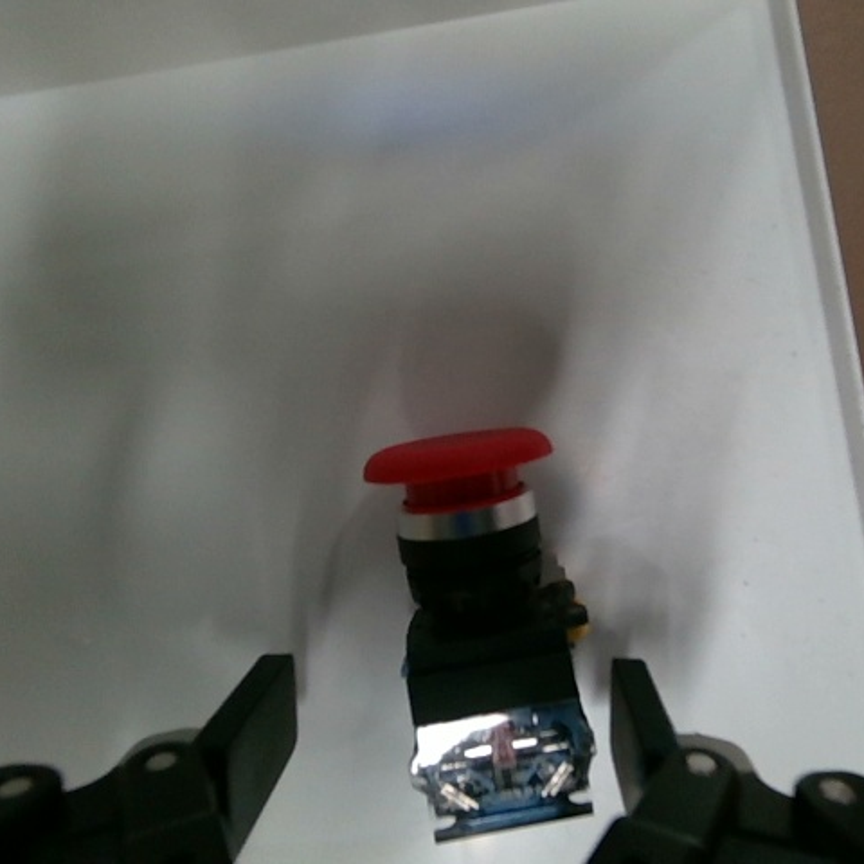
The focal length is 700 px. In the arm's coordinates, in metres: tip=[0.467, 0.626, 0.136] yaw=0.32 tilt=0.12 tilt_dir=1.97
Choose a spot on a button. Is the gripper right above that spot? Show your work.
Button: at (474, 614)
Where the gripper would land: (458, 688)
Offset right in the image: about 0.005 m
Offset up in the image: about 0.025 m
Image right, in the arm's axes = (cos(yaw), sin(yaw)) = (cos(0.32), sin(0.32)) = (0.949, 0.315)
Image up, in the arm's axes = (-sin(yaw), cos(yaw)) = (-0.315, 0.949)
Move = offset right * image right + offset up * image up = 0.005 * (0.949, 0.315) + 0.025 * (-0.315, 0.949) = (-0.003, 0.025) m
Target = tip + move = (0.467, 0.626) + (-0.003, 0.025) = (0.464, 0.651) m
Length of the move = sqrt((-0.003)^2 + 0.025^2) = 0.025 m
Lined up (within 0.02 m)? 0.025 >= 0.02, so no
